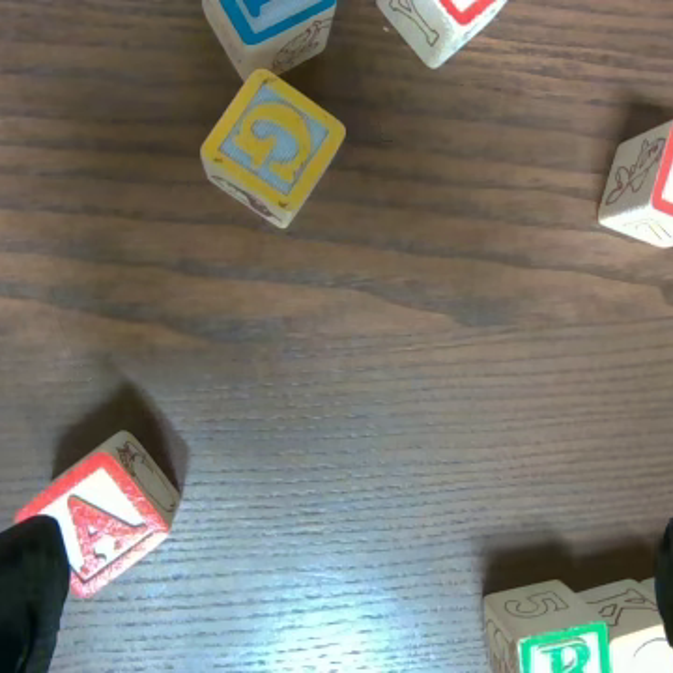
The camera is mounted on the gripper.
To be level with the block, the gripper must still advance 5.3 centimeters.
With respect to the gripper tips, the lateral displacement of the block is 6.8 centimeters to the left.
